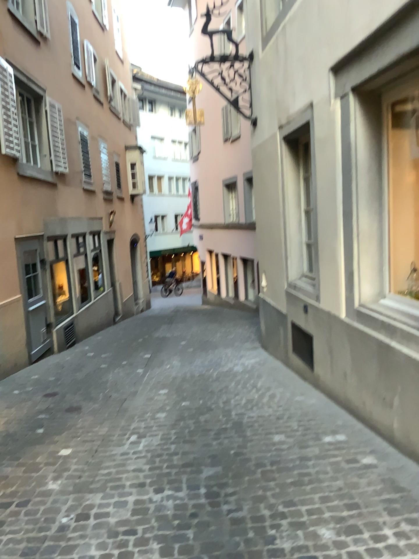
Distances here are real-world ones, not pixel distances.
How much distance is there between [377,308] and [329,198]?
1046 millimetres

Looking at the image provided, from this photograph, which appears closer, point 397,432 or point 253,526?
point 253,526

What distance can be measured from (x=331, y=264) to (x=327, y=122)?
122 cm

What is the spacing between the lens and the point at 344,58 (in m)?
3.48

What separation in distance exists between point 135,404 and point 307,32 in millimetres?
4010

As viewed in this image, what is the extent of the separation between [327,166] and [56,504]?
327 centimetres

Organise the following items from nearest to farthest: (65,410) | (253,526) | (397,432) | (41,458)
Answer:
(253,526), (397,432), (41,458), (65,410)

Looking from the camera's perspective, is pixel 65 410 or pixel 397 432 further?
pixel 65 410

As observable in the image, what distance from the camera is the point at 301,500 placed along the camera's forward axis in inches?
102

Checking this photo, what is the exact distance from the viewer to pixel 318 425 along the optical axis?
12.2 ft

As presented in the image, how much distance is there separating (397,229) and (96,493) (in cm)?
290

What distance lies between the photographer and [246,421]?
13.1 feet

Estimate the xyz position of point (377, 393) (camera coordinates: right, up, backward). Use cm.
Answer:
(125, -88, -341)

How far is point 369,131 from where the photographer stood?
3629mm

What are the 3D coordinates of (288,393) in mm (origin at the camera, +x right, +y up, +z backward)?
(803, -1207, -4676)

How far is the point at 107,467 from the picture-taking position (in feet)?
10.7

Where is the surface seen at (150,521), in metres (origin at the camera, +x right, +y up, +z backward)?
(-0.31, -1.33, -2.47)

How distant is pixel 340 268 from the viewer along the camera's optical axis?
390 centimetres

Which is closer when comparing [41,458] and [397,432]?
[397,432]

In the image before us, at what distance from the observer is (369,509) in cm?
245

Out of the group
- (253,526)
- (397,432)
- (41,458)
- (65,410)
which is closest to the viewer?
(253,526)

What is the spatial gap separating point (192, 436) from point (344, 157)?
2.55 meters

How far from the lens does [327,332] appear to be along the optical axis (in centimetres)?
441
